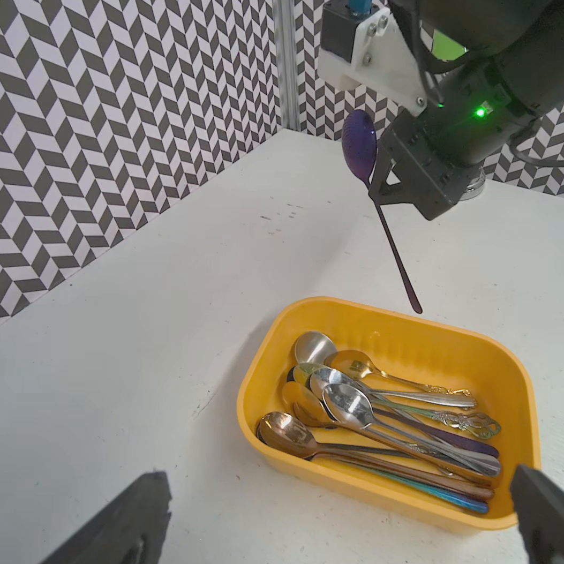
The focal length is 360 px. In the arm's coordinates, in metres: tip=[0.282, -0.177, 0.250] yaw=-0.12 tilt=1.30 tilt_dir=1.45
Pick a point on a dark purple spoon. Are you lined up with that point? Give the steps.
Dark purple spoon: pixel (359, 144)
Spot straight below the gripper: below the picture
Offset right in the picture ≈ 0.039 m
Offset up in the picture ≈ 0.259 m
Picture right, in the arm's axes = (cos(yaw), sin(yaw)) = (cos(-0.12), sin(-0.12)) = (0.993, -0.120)
Picture up, in the arm's axes = (-sin(yaw), cos(yaw)) = (0.120, 0.993)
Move = offset right × picture right + offset up × picture up = 0.039 × (0.993, -0.120) + 0.259 × (0.120, 0.993) = (0.070, 0.253) m
Target = tip + move = (0.282, -0.177) + (0.070, 0.253) = (0.352, 0.076) m
Length of the move = √(0.070² + 0.253²) = 0.263 m
Lined up (within 0.02 m)? 0.263 ≥ 0.02, so no
